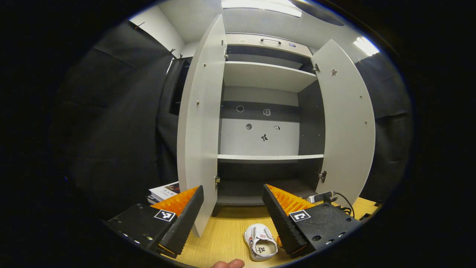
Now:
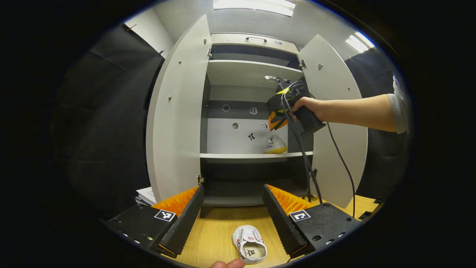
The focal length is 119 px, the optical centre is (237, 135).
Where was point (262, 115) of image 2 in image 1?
[275, 117]
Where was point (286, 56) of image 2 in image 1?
[299, 59]
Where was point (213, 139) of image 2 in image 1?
[226, 139]
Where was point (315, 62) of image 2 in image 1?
[329, 67]
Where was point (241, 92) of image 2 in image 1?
[255, 93]
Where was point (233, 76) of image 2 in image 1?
[248, 77]
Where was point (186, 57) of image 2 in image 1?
[207, 59]
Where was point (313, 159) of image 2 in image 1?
[323, 162]
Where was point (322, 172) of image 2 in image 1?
[331, 174]
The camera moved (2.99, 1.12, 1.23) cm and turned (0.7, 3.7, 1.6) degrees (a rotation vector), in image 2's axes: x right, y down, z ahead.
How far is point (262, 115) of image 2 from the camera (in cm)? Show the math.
Same point in image 1: (275, 117)
Lens distortion: small
Without the rotation = (275, 117) rotated by (-0.7, -3.7, -1.6) degrees = (266, 118)
Shift in x = 266 - 262 = 4 px, too small to triangulate
Depth ≈ 61.4 cm
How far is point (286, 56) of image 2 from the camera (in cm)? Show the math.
Same point in image 1: (299, 59)
Lens distortion: too large to triangulate
Depth ≈ 47.7 cm
